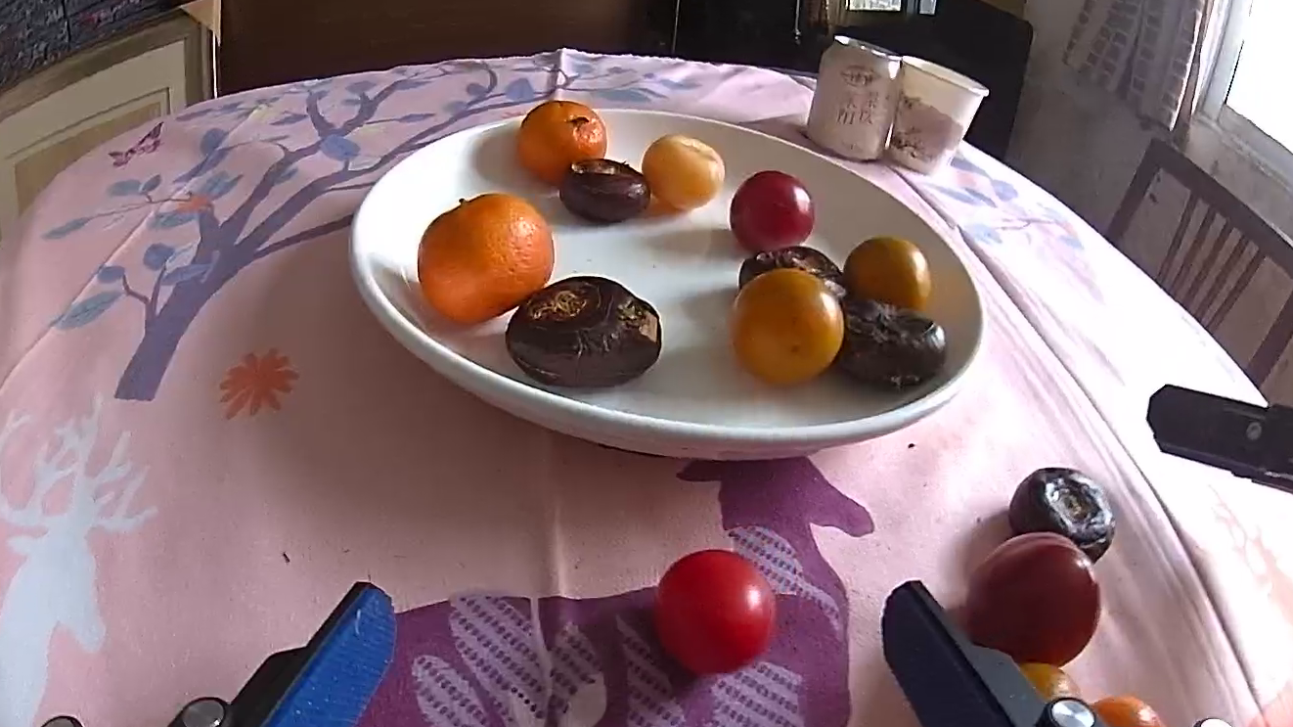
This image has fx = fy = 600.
A person stands opposite the camera, facing it. Is 'reach right from the darker red fruit @ (1034,599)' the right advice for getting the small red tomato @ (714,612)?
Answer:
Yes
In which direction, leftward or rightward from the camera, would a sideways sweep of the small red tomato @ (714,612) bring it into contact with the dark chestnut?
Answer:
Rightward
Is the darker red fruit @ (1034,599)'s pixel x-coordinate less than half the image width?
Answer:
No
If the dark chestnut were slid sideways to the nearer side edge of the photo, which edge would it reach, left or right?
Answer:
Right
